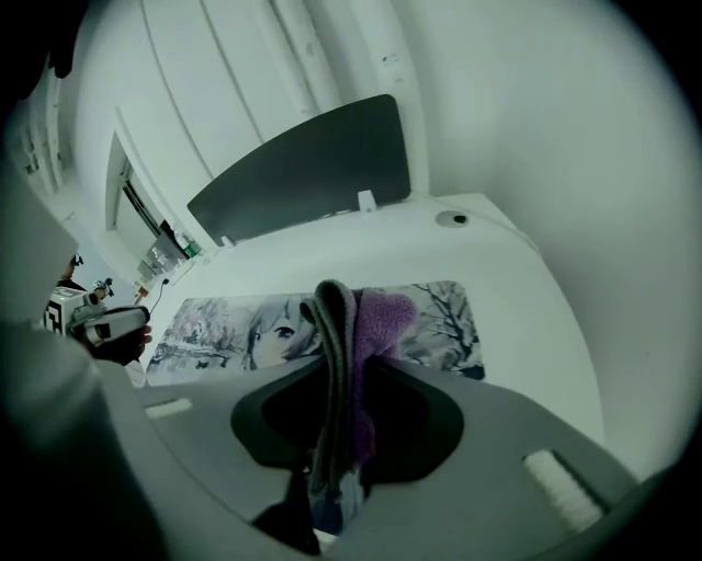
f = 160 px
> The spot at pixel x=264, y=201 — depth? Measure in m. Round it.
0.45 m
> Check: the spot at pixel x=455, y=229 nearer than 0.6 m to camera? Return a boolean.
true
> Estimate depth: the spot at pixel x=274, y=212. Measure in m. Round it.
0.47 m
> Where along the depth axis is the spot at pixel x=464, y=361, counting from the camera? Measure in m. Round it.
0.14 m
